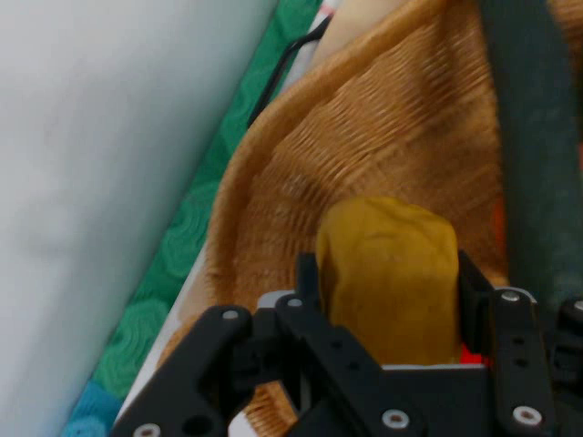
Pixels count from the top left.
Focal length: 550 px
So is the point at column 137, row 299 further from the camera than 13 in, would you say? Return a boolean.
True
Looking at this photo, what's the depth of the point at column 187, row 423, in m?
0.103 m
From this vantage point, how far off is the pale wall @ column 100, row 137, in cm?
44.2 cm
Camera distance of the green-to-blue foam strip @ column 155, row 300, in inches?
23.0 in
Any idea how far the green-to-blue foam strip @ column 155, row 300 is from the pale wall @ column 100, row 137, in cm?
20.9 cm
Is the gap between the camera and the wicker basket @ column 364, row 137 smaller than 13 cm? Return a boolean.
False
